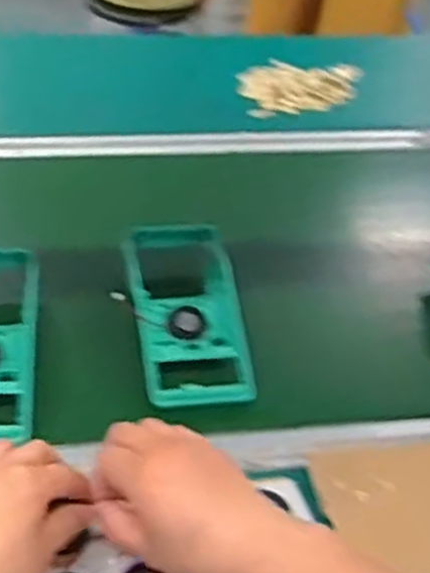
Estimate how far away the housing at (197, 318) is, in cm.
67.3
